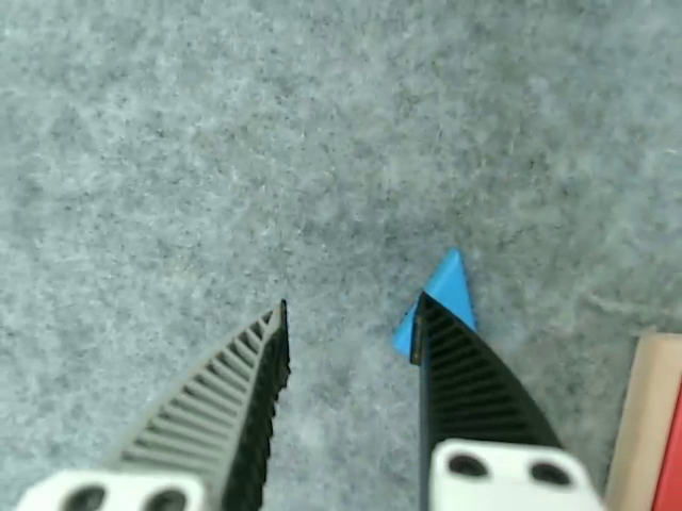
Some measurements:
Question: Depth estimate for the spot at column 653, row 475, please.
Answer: Measured from the camera, the spot at column 653, row 475 is 14.6 centimetres away.

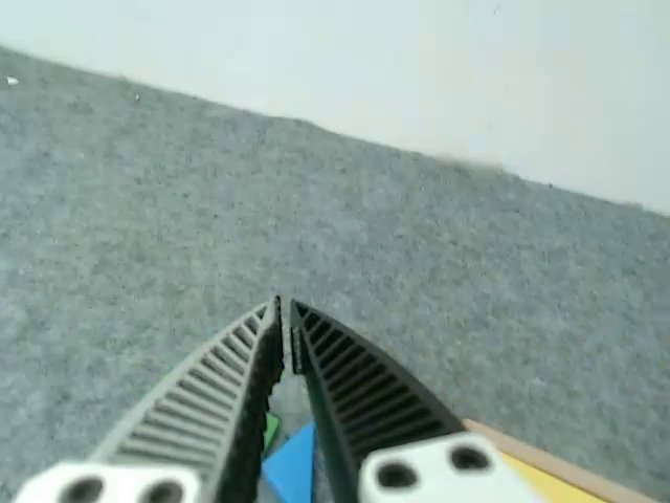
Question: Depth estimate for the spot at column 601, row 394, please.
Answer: Measured from the camera, the spot at column 601, row 394 is 27.1 centimetres away.

